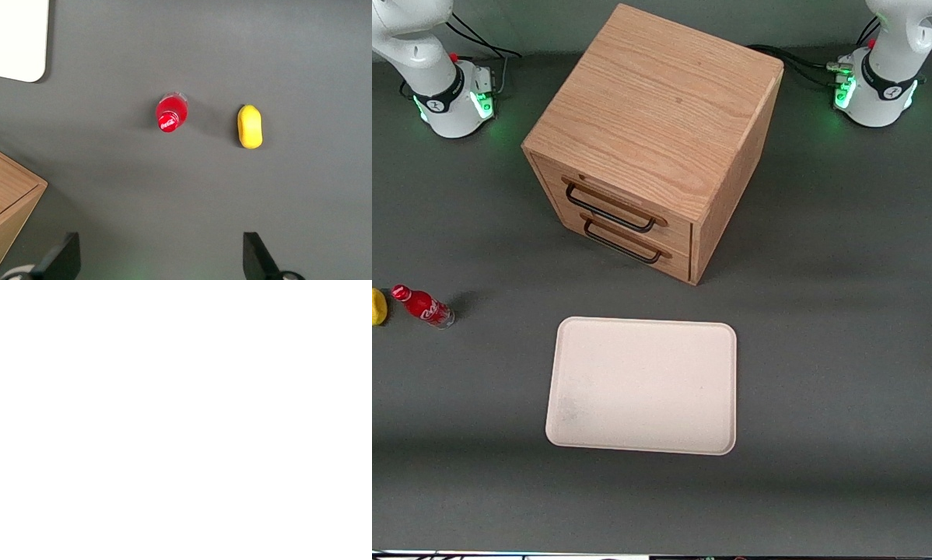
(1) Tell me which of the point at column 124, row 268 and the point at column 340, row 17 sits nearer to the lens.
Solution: the point at column 340, row 17
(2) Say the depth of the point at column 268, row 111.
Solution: 55.8 cm
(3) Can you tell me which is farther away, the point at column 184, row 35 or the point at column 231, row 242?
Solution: the point at column 231, row 242
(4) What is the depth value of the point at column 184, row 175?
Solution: 59.6 cm
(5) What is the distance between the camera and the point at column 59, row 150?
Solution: 58.4 cm
